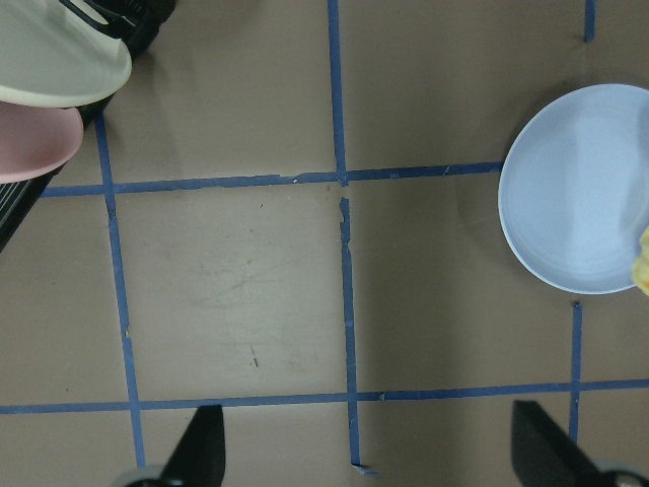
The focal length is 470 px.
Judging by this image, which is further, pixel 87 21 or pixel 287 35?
pixel 287 35

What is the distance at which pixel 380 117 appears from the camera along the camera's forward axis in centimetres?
46.7

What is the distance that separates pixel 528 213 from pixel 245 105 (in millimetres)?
304

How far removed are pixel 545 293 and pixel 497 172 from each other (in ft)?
0.452

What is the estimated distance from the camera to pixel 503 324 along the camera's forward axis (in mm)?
500

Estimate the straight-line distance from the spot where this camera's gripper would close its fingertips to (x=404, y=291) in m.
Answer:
0.343

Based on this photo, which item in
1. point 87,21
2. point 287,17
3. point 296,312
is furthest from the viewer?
point 296,312

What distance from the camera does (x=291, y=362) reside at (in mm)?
511

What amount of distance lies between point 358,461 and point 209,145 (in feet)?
1.246

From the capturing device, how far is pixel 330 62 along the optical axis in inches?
18.09

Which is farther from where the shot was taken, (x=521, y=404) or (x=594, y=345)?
(x=594, y=345)

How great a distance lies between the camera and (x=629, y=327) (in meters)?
0.498

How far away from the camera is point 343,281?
1.624 ft

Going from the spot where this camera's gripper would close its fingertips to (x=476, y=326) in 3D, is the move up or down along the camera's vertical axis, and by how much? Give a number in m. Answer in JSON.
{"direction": "down", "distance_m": 0.028}

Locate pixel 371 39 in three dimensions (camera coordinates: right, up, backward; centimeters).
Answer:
(4.3, 20.0, -45.5)

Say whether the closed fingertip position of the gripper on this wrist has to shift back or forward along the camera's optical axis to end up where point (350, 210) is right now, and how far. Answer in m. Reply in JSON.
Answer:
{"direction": "forward", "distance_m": 0.323}

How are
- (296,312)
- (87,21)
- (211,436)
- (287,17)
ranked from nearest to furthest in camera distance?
(211,436)
(87,21)
(287,17)
(296,312)

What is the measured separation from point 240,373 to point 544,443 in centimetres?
42.8

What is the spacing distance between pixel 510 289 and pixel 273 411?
0.288 meters

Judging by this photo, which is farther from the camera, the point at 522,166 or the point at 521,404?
the point at 522,166

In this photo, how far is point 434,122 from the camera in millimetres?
467

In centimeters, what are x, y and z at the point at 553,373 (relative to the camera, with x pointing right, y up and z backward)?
(24.4, -13.9, -50.8)

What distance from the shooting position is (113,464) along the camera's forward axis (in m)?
0.534

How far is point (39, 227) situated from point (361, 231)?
1.105 feet

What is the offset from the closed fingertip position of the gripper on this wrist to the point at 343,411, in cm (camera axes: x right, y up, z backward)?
(0.5, -12.5, -35.8)

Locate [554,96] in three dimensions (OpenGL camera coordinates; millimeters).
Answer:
(223, 146, -461)

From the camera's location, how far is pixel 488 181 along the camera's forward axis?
47.6cm
